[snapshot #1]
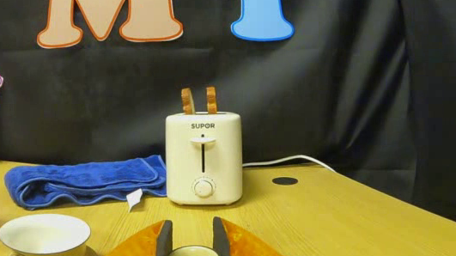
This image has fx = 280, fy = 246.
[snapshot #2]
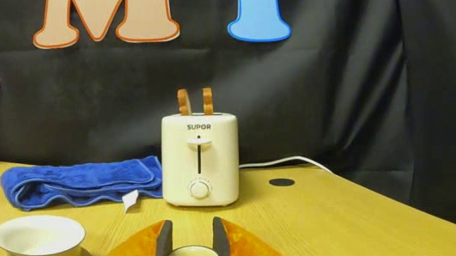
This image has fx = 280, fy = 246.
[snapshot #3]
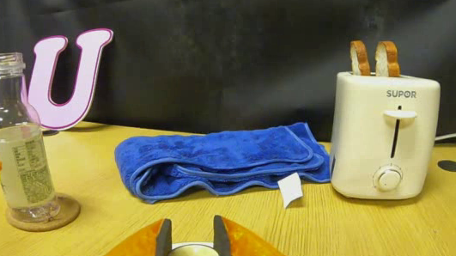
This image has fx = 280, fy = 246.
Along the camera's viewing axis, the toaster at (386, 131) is 32.2 centimetres out.
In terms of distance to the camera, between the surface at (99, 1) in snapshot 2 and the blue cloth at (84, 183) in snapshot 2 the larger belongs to the surface at (99, 1) in snapshot 2.
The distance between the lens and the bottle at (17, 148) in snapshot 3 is 24.2 centimetres.
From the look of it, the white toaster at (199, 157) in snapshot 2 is 48.6 centimetres from the camera.
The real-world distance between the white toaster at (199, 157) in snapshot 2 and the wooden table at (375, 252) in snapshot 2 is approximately 33.8 centimetres.
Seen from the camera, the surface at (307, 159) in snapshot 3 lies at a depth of 48.2 centimetres.
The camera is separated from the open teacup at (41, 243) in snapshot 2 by 22.4 centimetres.
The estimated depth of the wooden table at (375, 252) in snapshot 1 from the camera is 29.0 centimetres.
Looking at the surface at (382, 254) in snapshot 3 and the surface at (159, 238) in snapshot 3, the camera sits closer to the surface at (159, 238) in snapshot 3.
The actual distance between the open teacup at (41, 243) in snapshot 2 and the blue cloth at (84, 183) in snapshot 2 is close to 31.3 centimetres.
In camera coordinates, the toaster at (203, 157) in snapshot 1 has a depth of 49.0 centimetres.
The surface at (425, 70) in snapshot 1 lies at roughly 67.3 centimetres from the camera.
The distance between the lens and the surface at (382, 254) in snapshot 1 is 28.0 centimetres.
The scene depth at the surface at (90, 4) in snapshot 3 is 66.3 centimetres.
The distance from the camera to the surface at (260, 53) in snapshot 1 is 77.4 centimetres.
